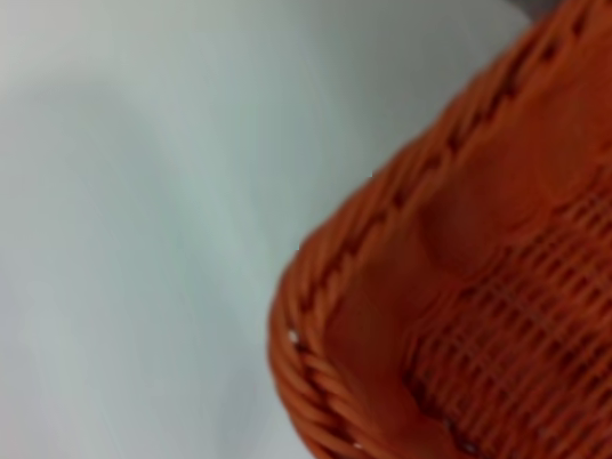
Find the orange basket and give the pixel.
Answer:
(483, 300)

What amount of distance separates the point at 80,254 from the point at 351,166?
0.355ft

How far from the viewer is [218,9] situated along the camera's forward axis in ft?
0.925

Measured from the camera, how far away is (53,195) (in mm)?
271

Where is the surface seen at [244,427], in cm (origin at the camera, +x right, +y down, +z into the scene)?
(-2.2, 7.1, 24.7)

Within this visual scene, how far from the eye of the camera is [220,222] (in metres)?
0.262

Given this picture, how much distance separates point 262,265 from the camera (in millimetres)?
258

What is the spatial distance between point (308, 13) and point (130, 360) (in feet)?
0.496

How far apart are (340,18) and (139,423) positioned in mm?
172

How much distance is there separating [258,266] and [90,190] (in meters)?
0.073

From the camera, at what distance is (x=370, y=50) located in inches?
10.70

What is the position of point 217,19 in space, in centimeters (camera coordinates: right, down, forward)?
(-3.6, -8.5, 28.1)

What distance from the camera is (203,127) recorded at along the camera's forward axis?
271 millimetres

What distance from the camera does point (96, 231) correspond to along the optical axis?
266 millimetres

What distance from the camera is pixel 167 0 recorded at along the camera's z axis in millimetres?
285
